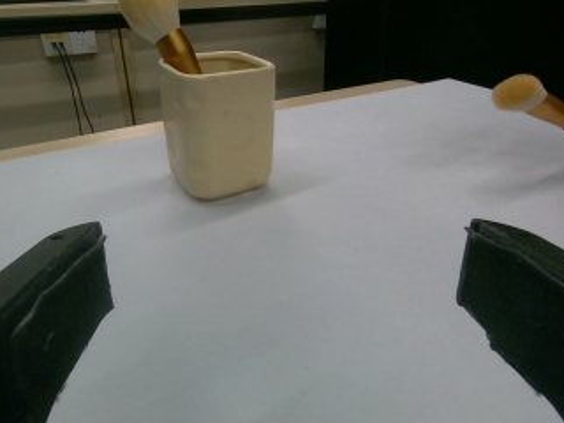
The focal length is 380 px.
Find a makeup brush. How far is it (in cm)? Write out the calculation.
Position in the image: (520, 94)
Opposite edges: (532, 115), (542, 84)
Size in pixels = √((542 - 532)² + (115 - 84)²) = 33 px
True size ≈ 2.6 cm
Distance from the camera = focal length × true size / size in pixels = 380 × 2.6 / 33 = 29.9 cm
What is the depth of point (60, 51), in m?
1.282
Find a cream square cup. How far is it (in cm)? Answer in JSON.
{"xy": [217, 103], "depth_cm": 28.9}
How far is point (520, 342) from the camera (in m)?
0.075
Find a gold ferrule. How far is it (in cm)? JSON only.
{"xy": [173, 44], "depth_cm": 30.6}
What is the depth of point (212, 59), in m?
0.349
